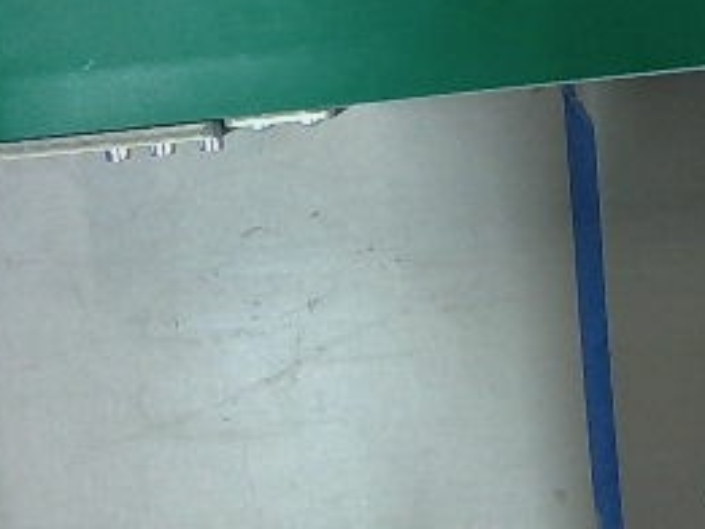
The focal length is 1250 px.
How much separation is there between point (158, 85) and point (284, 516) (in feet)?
0.593

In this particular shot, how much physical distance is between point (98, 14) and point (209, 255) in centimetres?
11.1

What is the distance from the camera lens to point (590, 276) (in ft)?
1.457

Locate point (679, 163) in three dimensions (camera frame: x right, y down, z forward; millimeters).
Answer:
(115, -35, 431)

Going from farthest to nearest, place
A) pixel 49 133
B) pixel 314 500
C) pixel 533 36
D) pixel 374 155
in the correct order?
pixel 314 500 → pixel 374 155 → pixel 49 133 → pixel 533 36

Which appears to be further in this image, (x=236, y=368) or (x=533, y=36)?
(x=236, y=368)

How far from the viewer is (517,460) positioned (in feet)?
1.518

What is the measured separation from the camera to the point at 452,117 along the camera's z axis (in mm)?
437

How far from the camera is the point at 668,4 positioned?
13.87 inches

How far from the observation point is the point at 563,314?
44.8 cm

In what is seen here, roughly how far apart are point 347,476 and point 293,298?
0.070 meters

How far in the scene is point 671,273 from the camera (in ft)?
1.444

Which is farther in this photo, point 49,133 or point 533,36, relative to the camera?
point 49,133

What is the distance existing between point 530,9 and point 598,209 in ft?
0.339

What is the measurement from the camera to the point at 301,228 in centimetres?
45.3

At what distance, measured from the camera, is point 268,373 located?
18.37 inches

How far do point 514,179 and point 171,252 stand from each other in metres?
0.126

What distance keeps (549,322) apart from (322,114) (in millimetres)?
128

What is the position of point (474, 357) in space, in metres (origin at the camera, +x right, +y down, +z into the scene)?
(0.044, 0.034, 0.456)

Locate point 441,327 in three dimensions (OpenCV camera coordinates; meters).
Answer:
(0.032, 0.023, 0.455)

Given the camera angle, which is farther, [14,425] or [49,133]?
[14,425]

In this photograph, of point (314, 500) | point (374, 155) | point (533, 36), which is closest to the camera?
point (533, 36)

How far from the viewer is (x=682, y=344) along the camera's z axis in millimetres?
445
